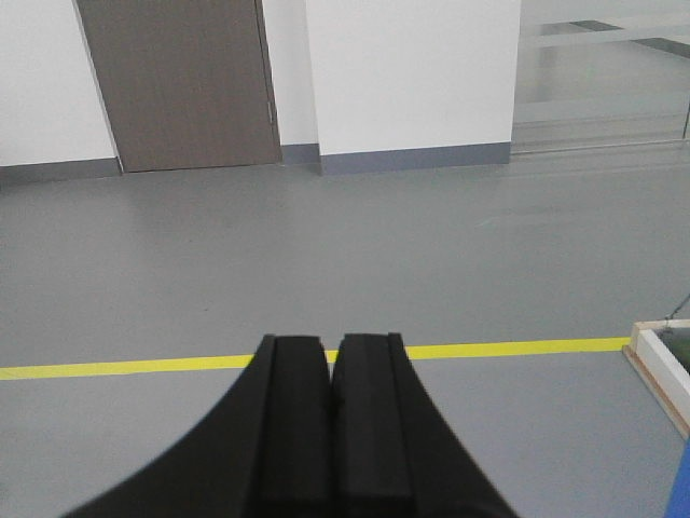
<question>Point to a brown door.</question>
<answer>column 184, row 81</answer>
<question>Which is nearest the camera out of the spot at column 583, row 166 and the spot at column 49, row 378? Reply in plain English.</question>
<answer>Between the spot at column 583, row 166 and the spot at column 49, row 378, the lens is nearest to the spot at column 49, row 378.</answer>
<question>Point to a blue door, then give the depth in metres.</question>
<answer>This image doesn't seem to have a blue door in it.</answer>
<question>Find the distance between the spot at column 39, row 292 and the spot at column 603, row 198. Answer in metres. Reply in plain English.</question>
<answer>The segment joining the spot at column 39, row 292 and the spot at column 603, row 198 has a length of 2.20 meters.</answer>
